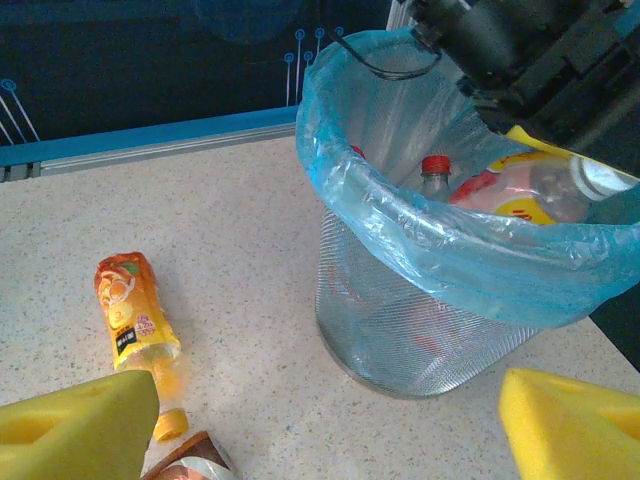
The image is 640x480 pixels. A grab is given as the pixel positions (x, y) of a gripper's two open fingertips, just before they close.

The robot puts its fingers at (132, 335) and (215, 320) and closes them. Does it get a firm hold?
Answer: No

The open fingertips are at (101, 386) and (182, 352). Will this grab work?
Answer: No

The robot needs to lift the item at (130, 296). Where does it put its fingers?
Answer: [[100, 339], [175, 310]]

